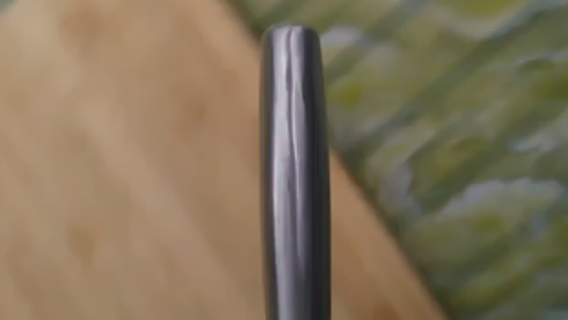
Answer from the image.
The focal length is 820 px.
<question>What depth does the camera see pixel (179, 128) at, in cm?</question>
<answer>~40.8 cm.</answer>
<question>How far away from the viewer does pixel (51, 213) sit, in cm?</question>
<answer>~42.9 cm.</answer>
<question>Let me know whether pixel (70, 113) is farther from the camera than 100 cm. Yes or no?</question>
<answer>No.</answer>
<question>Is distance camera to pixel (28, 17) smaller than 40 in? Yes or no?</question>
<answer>Yes.</answer>
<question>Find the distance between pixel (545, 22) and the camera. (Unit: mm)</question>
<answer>~379 mm.</answer>
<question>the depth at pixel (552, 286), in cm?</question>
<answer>~38.4 cm.</answer>
